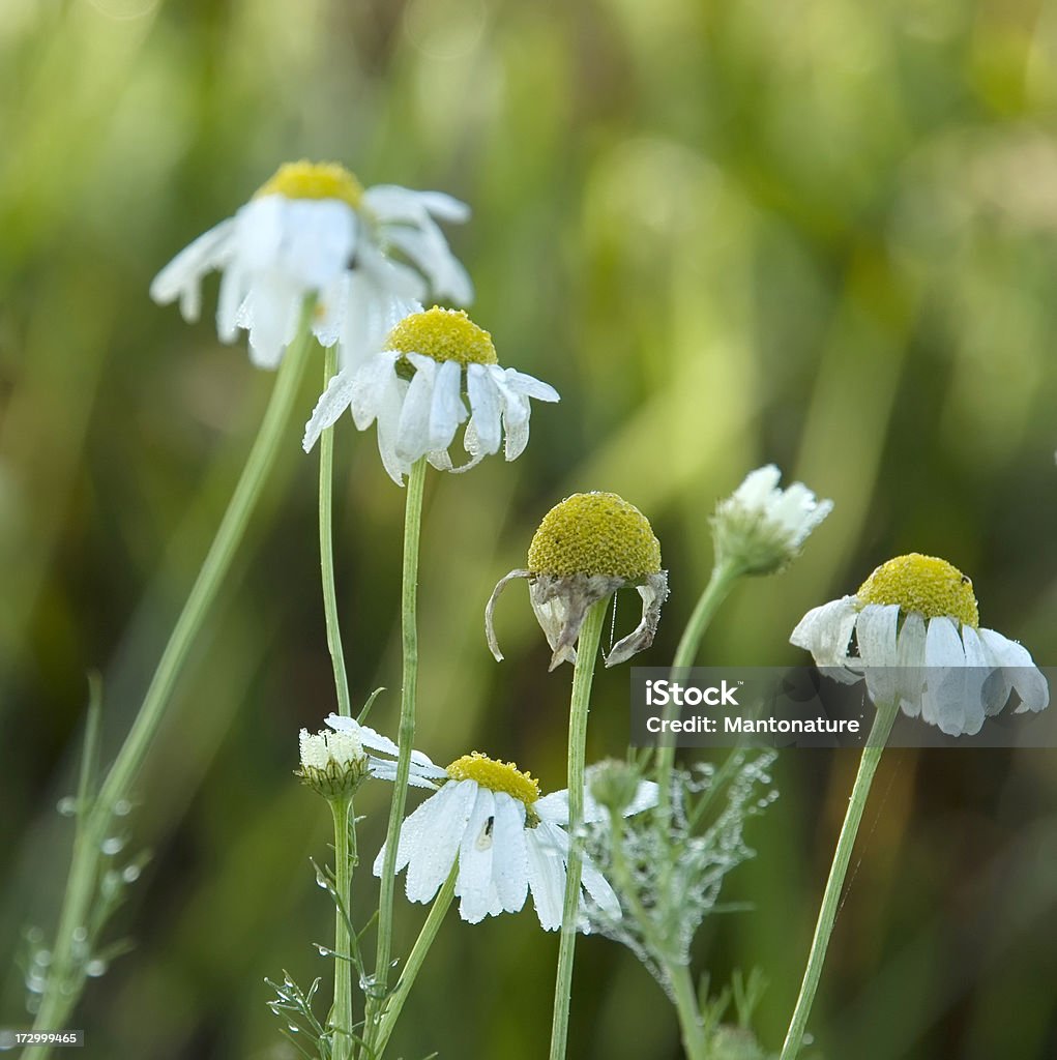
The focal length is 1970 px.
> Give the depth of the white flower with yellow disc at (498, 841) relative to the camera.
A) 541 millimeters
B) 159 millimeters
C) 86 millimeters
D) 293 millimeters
B
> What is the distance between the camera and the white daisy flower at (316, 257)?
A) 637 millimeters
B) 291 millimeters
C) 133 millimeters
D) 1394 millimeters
C
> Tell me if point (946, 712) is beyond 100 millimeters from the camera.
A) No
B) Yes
B
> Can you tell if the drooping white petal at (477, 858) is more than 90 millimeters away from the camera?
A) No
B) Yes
B
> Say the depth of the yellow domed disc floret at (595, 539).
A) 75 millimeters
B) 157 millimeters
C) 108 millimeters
B
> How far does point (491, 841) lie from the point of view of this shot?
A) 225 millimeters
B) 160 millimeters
B
